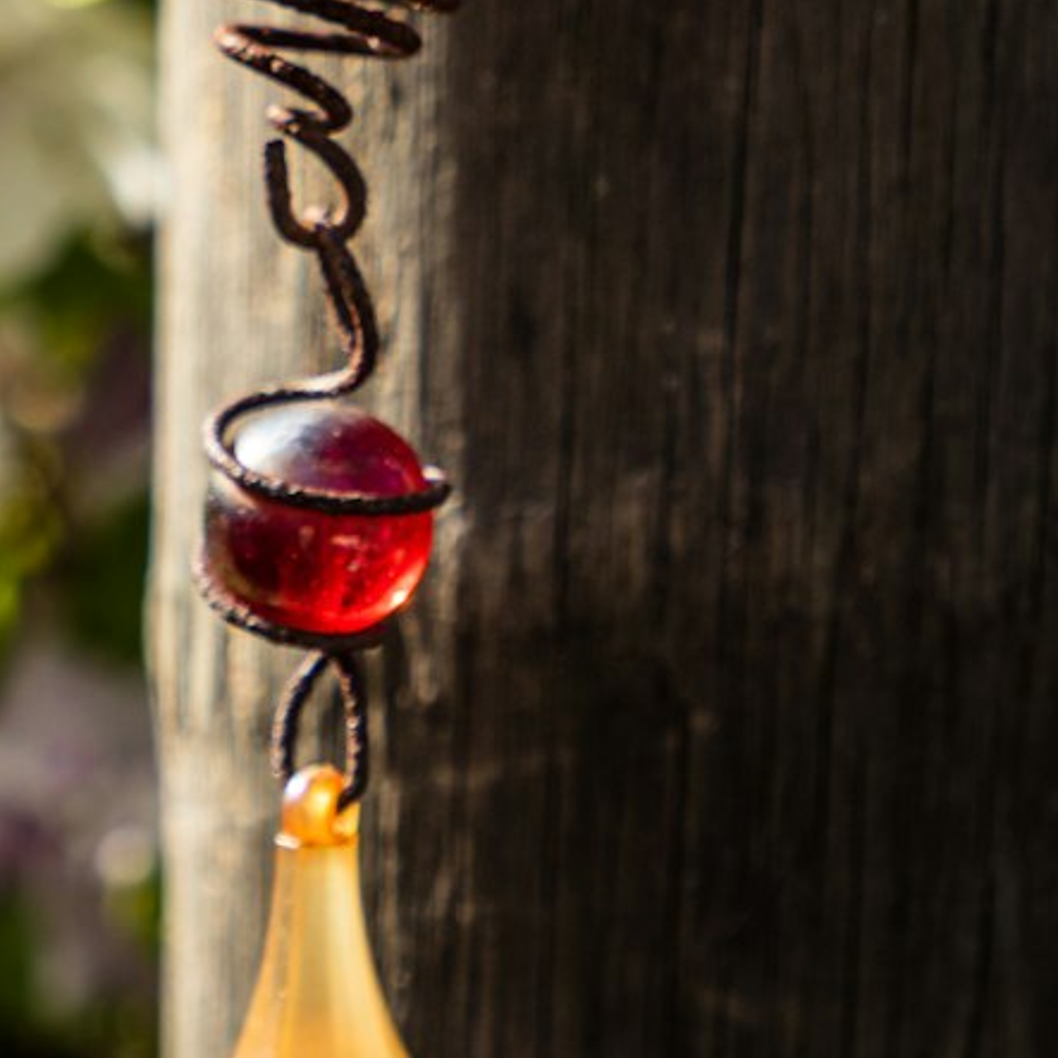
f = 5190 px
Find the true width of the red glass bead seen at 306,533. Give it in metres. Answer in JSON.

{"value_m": 0.019}

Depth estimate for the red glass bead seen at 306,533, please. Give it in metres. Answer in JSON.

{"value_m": 0.417}

